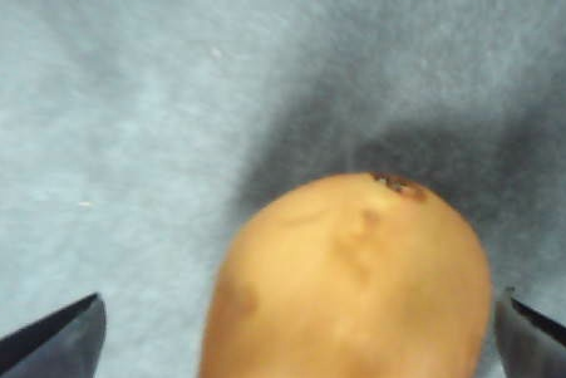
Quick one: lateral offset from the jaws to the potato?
0.7 centimeters to the right

